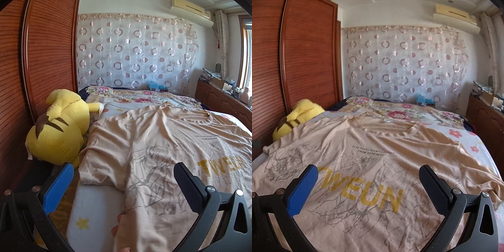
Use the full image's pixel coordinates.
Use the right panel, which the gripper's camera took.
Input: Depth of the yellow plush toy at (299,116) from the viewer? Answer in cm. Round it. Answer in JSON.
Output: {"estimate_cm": 61}
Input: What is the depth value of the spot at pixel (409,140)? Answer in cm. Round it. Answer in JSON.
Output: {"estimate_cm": 32}
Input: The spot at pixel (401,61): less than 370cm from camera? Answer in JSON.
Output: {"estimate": true}
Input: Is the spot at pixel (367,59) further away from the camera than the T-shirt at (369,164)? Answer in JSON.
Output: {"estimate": true}
